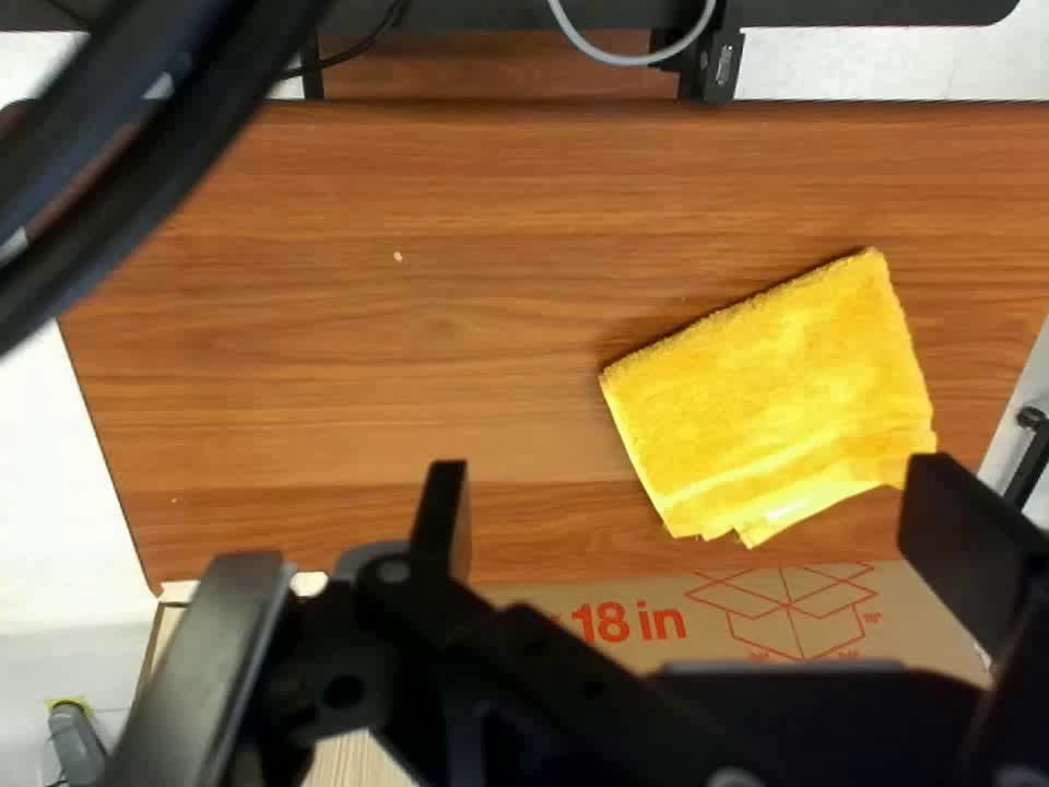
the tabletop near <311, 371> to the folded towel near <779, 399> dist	0.291 m
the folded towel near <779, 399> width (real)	0.186 m
